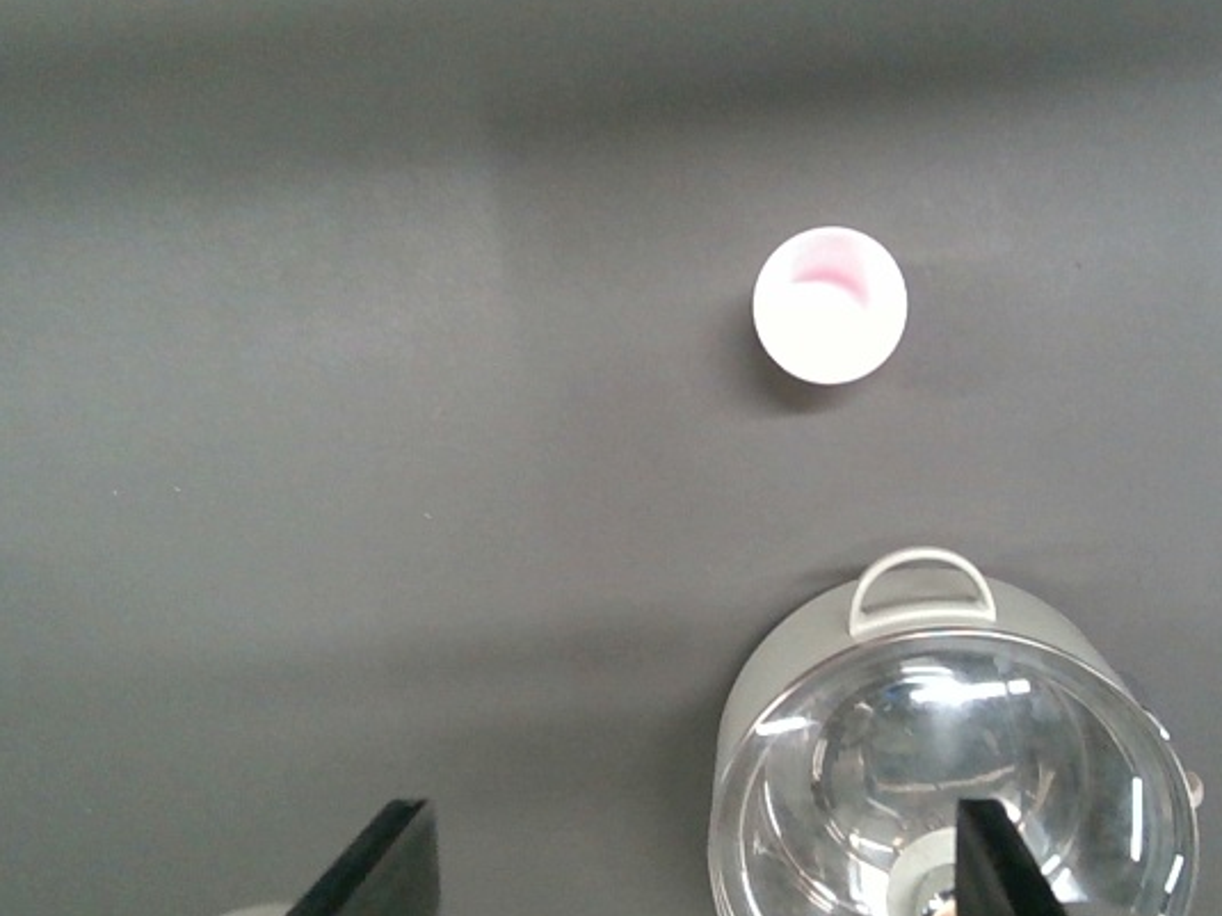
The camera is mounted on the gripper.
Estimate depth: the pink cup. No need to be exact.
21 in.

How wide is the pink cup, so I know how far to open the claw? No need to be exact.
3 in.

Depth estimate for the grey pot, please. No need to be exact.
22 in.

